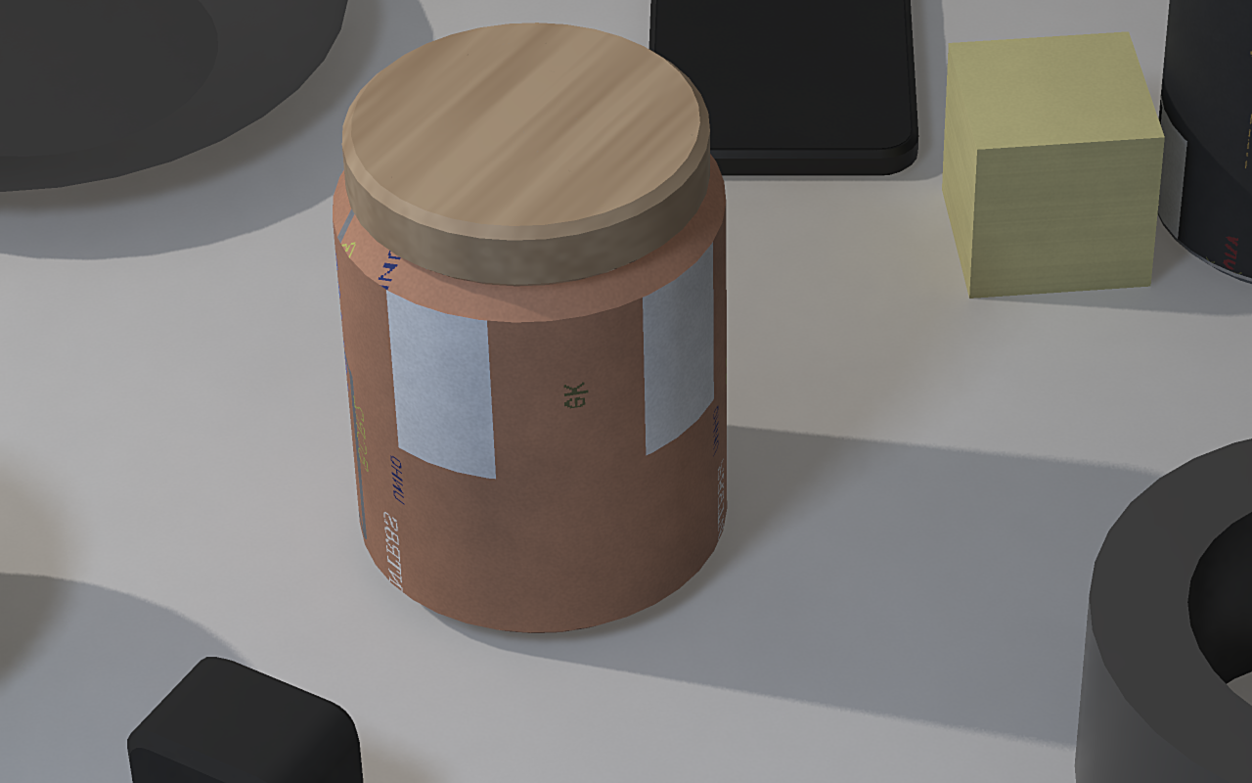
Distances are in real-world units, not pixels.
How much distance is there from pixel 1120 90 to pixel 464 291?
0.684 ft

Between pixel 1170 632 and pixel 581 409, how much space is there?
0.126 meters

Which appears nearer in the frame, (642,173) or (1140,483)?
(642,173)

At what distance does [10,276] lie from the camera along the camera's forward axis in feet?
2.883

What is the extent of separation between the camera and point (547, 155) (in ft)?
2.377

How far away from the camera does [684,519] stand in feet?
2.521

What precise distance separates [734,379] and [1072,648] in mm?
116

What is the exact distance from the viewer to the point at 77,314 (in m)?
0.867

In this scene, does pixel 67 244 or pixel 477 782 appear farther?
pixel 67 244

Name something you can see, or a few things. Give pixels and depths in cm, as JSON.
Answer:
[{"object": "cube", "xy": [1050, 164], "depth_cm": 84.1}]

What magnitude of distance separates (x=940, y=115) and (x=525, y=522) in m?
0.224

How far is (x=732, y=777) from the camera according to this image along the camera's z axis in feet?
2.440

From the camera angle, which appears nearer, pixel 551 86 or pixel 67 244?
pixel 551 86

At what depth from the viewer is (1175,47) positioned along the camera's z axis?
2.785 feet

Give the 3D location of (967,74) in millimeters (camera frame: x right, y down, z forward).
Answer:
(82, -76, 860)

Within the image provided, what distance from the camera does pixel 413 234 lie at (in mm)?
714

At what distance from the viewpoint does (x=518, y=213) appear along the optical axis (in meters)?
0.710

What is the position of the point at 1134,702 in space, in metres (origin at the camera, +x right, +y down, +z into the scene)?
(0.098, 0.060, 0.690)
